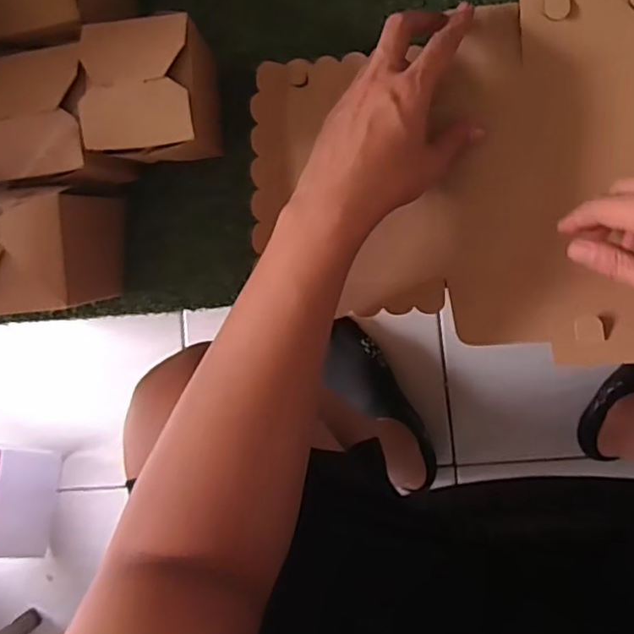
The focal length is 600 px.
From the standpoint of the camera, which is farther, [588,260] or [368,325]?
[368,325]

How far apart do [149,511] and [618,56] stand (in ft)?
1.471

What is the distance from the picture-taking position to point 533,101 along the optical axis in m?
0.436

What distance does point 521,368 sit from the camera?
2.794 feet

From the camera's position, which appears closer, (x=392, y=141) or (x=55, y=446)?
(x=392, y=141)

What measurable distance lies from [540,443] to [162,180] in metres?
0.630

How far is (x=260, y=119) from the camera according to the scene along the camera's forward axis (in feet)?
1.577

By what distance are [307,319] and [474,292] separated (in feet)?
0.480

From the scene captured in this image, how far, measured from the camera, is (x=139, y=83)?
0.424 m

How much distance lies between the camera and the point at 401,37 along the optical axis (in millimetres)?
401

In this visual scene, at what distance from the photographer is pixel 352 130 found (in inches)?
15.32

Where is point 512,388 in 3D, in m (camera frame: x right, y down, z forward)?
(0.286, 0.102, 0.861)

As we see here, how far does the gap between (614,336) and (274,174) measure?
11.57 inches

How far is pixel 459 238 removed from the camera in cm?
46.2

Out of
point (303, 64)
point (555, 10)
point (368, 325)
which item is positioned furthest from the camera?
point (368, 325)

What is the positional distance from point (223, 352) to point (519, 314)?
21.6cm

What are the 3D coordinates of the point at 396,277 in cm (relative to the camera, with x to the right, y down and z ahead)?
(6.3, -3.2, 46.3)

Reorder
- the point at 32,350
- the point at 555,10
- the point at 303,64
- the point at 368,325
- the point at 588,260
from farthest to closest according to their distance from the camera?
1. the point at 32,350
2. the point at 368,325
3. the point at 303,64
4. the point at 555,10
5. the point at 588,260

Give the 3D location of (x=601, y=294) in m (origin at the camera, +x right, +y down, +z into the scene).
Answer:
(0.211, -0.016, 0.421)

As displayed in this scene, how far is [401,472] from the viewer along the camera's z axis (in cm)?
78.8

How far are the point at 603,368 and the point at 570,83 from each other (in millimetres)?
495

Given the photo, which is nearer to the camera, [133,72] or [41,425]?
[133,72]

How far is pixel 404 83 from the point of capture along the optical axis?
0.383 m
